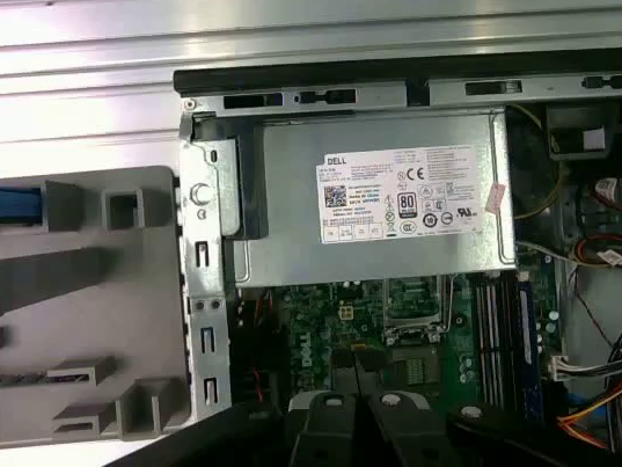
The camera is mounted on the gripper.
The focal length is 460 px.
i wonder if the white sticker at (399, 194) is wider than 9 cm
no

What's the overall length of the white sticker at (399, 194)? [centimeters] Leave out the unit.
7.6

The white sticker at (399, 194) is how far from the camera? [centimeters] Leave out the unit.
22.1

